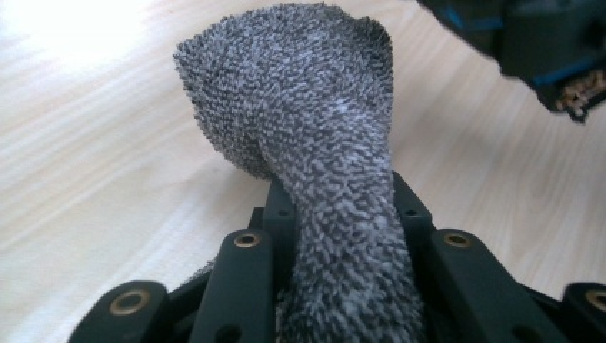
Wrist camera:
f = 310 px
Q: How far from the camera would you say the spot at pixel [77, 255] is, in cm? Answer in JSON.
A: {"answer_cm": 13.6}
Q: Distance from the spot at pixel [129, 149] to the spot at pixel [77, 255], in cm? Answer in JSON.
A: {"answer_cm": 5.6}
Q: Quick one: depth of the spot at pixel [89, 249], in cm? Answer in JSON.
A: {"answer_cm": 13.8}
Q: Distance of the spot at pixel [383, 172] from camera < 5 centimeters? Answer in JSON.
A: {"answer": false}
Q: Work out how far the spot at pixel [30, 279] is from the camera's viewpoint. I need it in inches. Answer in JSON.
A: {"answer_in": 5.1}
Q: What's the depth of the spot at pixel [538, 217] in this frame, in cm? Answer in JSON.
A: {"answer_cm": 20.4}
